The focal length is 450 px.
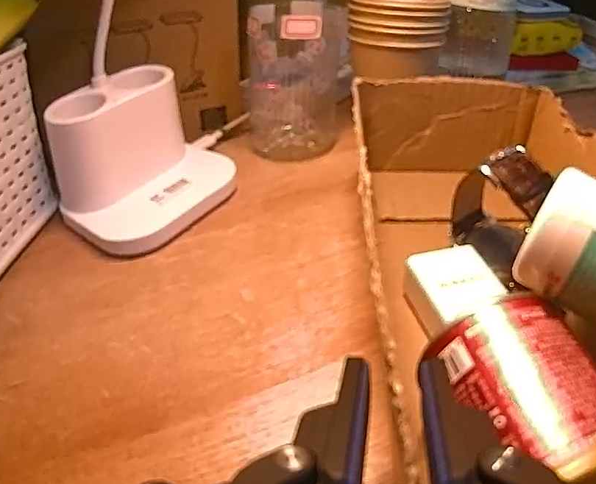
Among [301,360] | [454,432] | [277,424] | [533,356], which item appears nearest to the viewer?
[454,432]

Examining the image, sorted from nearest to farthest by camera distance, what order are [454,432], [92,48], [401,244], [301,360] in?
[454,432] → [301,360] → [401,244] → [92,48]

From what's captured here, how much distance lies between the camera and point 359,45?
0.288 meters

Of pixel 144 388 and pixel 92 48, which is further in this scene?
pixel 92 48

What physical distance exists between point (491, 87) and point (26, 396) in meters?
0.306

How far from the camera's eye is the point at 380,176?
287 millimetres

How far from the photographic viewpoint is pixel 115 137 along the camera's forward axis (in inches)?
9.60

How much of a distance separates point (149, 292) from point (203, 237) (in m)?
0.048

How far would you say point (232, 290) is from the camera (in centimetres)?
21.9

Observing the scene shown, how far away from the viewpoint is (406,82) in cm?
25.5

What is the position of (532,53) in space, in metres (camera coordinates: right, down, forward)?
(0.250, -0.216, 0.423)

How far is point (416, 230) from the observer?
0.242m

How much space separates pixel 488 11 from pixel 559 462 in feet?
0.996

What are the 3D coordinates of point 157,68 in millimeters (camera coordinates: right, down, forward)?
(-99, -116, 280)

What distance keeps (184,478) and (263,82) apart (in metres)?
0.236

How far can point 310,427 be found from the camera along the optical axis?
94 mm

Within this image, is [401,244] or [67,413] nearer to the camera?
[67,413]

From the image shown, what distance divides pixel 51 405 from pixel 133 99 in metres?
0.169

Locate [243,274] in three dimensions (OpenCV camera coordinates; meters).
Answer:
(-0.028, 0.016, 0.227)

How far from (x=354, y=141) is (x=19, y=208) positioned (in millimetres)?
241

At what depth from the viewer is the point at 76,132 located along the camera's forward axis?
8.93 inches

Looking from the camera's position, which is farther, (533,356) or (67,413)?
(67,413)

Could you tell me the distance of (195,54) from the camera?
0.999 feet
